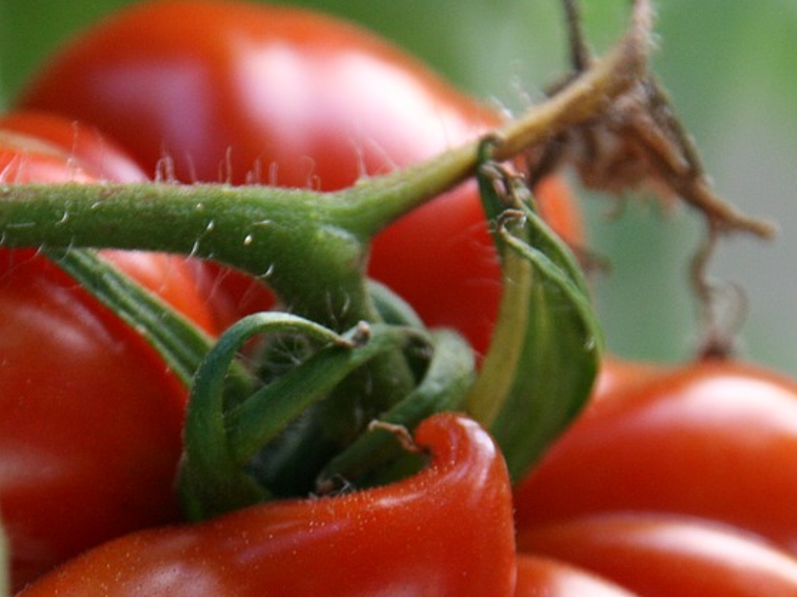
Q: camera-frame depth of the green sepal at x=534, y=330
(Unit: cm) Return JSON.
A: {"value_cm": 23.4}
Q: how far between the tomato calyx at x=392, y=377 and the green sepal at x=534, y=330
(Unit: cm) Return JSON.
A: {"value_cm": 1.3}
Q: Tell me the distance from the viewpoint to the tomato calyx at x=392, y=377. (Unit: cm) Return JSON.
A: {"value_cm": 23.6}
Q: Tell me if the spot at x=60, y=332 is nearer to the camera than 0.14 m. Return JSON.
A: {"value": false}
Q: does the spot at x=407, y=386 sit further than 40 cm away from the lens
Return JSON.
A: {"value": false}
